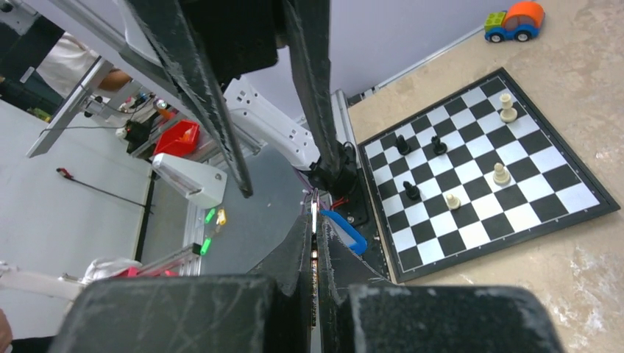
Prompt: Which has the larger depth value, point (517, 38) or point (148, 136)?
Response: Point (148, 136)

Prompt: Point (285, 226) vs point (123, 198): is the first one farther from the camera? Return a boolean.
Response: False

Prompt: Is the small toy car seen at (515, 20) less than 0.24 m from the camera? Return a boolean.
Response: False

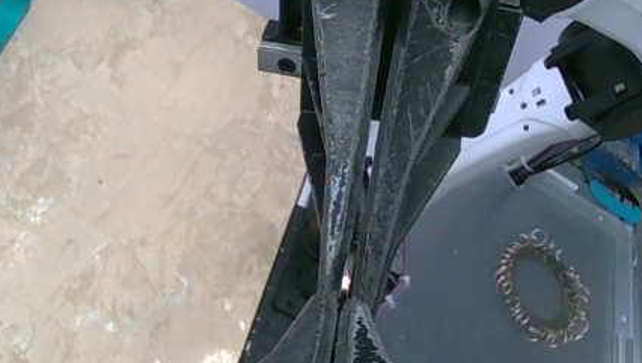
Prompt: Which has the larger depth value, point (632, 103) or point (256, 277)?
Response: Point (256, 277)

Prompt: Point (252, 50) vs point (594, 41): is the first one farther from the camera? Return a boolean.
Response: True

Prompt: Is point (76, 348) less than 1 m from the camera? Return a boolean.
Response: True

